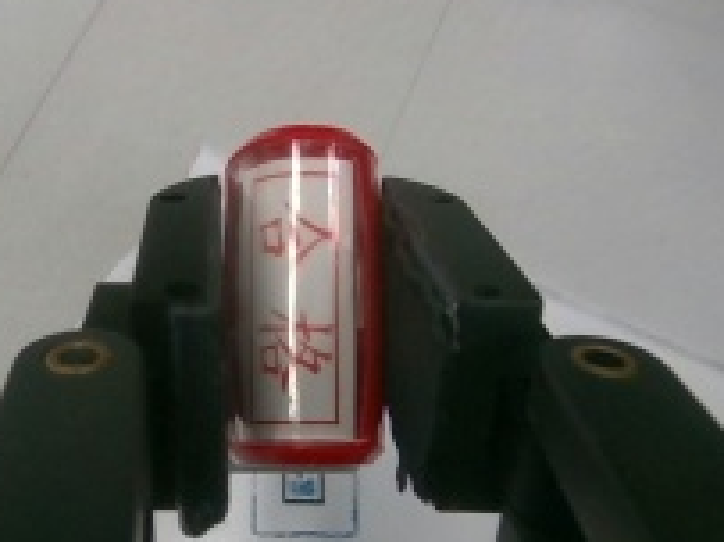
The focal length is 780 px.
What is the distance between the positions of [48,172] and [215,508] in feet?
0.450

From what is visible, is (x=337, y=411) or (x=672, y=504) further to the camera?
(x=337, y=411)

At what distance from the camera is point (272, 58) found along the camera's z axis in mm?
218

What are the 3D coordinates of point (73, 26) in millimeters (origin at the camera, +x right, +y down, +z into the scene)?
(-82, -70, 215)

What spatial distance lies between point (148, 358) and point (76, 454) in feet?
0.072

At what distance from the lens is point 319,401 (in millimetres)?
102

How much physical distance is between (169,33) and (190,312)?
15.7 centimetres

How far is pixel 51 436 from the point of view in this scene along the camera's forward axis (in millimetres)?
64

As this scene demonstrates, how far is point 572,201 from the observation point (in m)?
0.213

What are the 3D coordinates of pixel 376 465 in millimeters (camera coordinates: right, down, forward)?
(3, 45, 179)

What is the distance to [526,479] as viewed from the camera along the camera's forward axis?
0.085 meters

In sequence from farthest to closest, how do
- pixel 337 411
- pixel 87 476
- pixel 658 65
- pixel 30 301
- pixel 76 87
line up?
pixel 658 65, pixel 76 87, pixel 30 301, pixel 337 411, pixel 87 476

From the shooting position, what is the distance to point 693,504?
64 mm

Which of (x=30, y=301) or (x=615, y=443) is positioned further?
(x=30, y=301)

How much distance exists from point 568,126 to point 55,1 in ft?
0.487

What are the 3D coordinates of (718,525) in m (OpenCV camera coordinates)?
(0.027, 0.019, 0.062)

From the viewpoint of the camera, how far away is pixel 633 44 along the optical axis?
0.770 ft

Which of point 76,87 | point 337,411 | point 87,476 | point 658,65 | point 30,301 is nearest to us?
point 87,476

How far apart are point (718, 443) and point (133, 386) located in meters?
0.053

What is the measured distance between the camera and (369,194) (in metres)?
0.112

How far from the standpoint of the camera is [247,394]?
0.337ft

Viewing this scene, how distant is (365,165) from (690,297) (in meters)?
0.125
